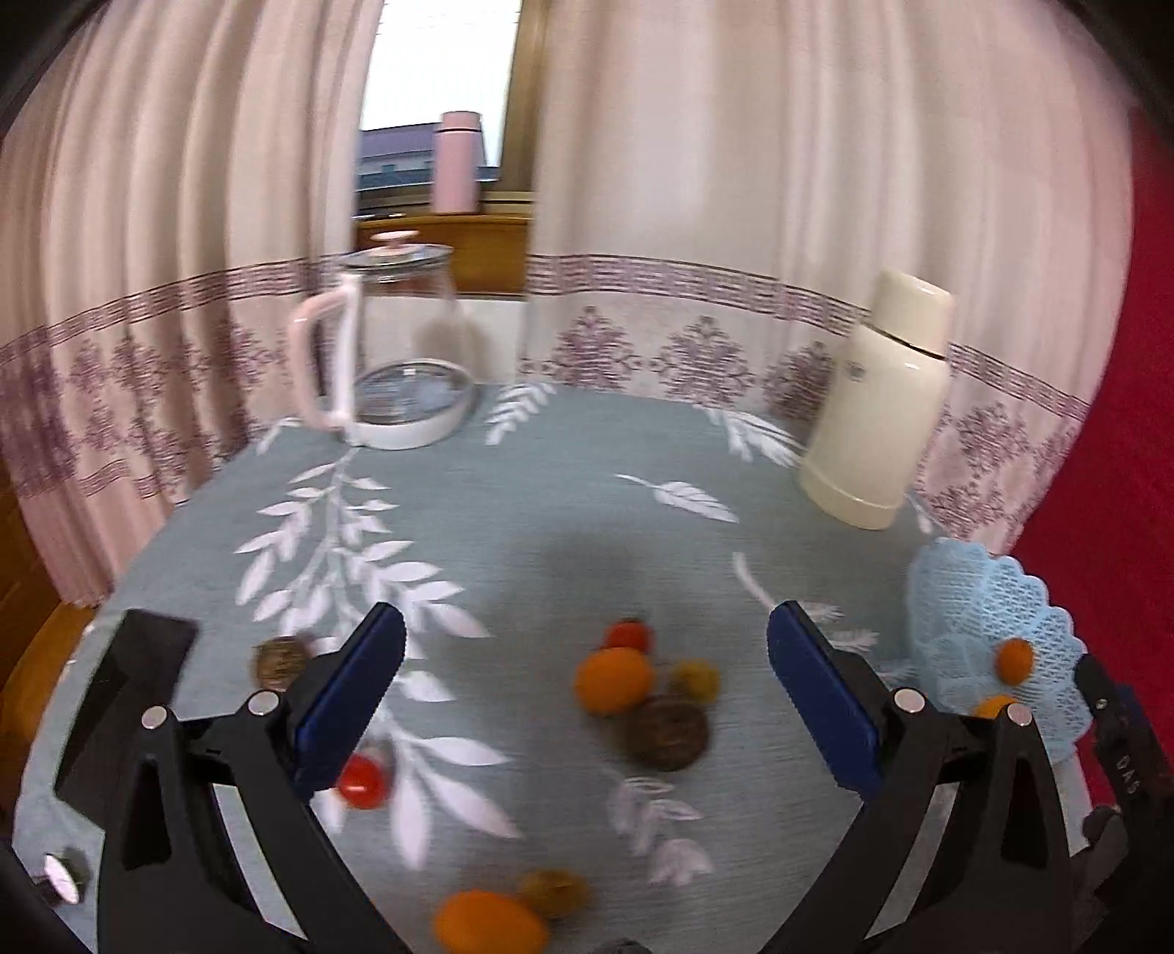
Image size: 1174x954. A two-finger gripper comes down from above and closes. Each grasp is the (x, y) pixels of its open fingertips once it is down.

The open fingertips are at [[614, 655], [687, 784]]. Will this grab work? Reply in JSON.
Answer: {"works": true}

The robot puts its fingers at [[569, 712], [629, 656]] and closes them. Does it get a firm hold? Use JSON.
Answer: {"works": true}

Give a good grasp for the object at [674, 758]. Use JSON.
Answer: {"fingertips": [[575, 668], [707, 765]]}

